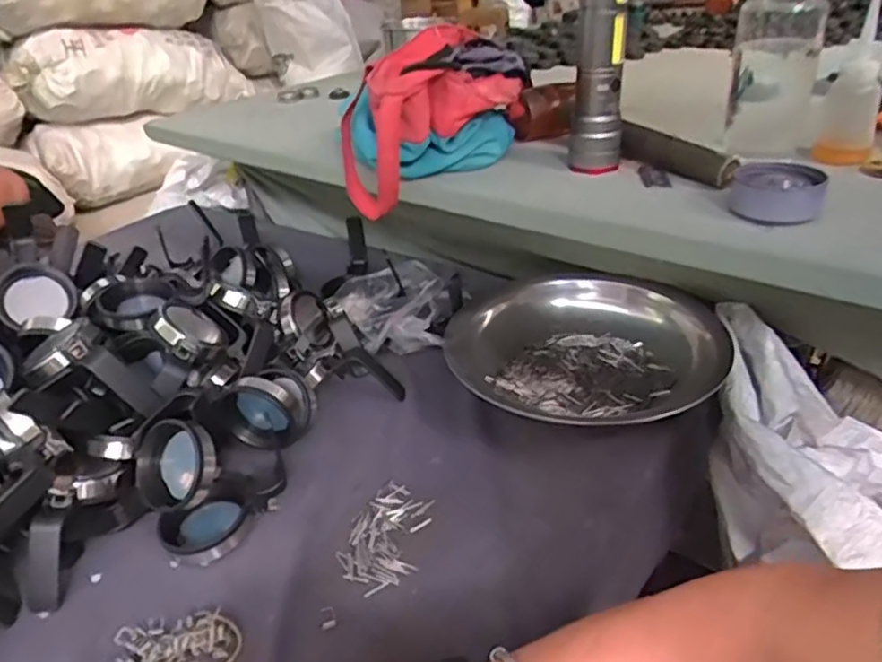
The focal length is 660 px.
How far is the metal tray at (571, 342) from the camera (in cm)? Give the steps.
Endpoints: (443, 351), (735, 351)
True size: about 29.8 cm
Apparent size = 735 - 443 = 292 px
Distance = focal length * true size / apparent size = 660 * 29.8 / 292 = 67.4 cm
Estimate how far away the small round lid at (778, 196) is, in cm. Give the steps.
Endpoints: (728, 192), (826, 192)
True size: about 8.2 cm
Apparent size = 826 - 728 = 98 px
Distance = focal length * true size / apparent size = 660 * 8.2 / 98 = 55.2 cm
